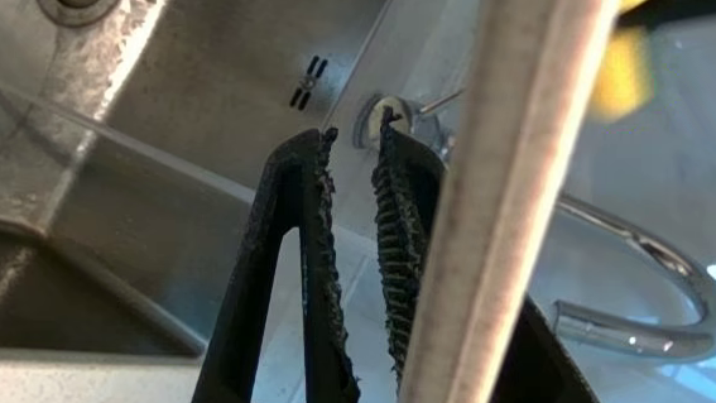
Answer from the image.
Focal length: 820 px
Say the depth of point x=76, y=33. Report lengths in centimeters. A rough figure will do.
around 64cm
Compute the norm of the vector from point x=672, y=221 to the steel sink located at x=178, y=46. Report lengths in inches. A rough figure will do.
around 17in
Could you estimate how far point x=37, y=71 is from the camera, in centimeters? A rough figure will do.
around 62cm
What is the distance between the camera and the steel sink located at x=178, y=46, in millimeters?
around 681mm
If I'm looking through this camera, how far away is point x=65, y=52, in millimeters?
around 643mm
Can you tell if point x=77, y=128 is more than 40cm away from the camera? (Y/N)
Y
